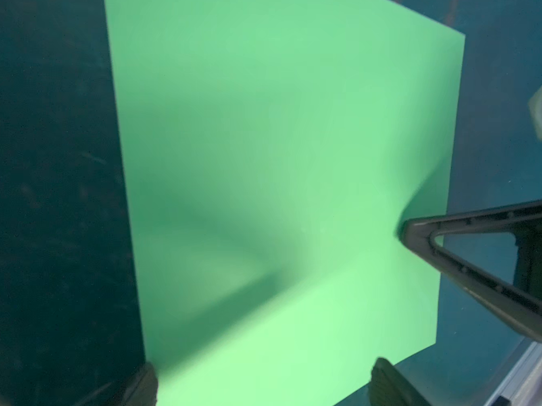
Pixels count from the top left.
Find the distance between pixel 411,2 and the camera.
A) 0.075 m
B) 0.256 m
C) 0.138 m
C) 0.138 m
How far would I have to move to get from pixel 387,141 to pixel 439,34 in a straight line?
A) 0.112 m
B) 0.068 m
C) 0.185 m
B) 0.068 m
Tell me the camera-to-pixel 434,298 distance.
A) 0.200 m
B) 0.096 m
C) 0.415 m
A) 0.200 m
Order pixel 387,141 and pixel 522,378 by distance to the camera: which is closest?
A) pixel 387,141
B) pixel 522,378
A) pixel 387,141
